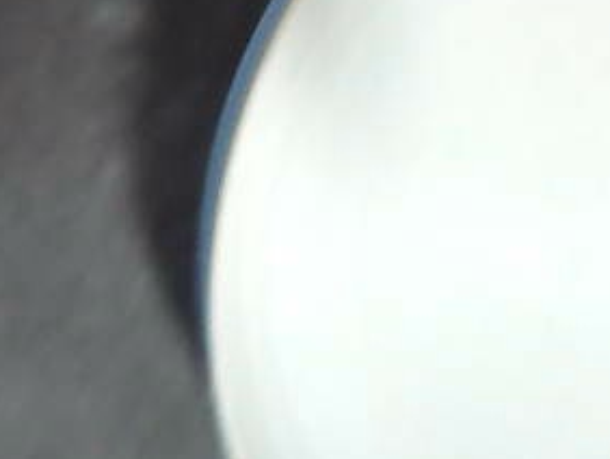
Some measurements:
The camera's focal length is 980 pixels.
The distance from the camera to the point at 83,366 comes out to 8.0 inches.
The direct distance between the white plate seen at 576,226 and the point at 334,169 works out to 2.5 inches.
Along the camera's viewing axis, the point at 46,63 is 7.5 inches out.
